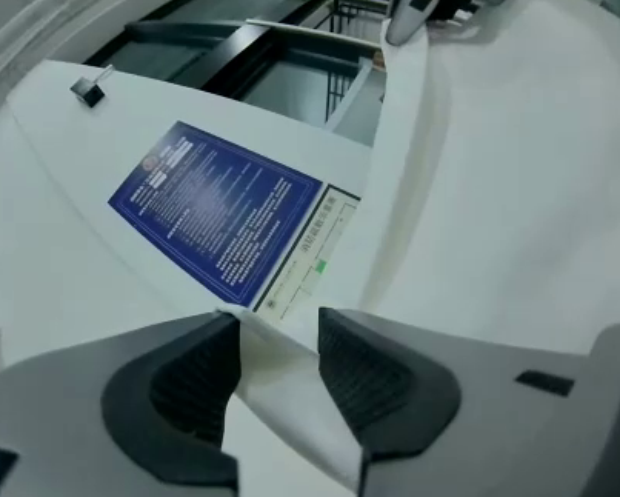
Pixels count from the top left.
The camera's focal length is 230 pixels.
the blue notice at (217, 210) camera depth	0.454 m
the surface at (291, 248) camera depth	0.437 m
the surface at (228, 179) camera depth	0.473 m
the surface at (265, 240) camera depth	0.440 m
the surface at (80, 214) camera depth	0.455 m
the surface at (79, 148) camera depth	0.513 m
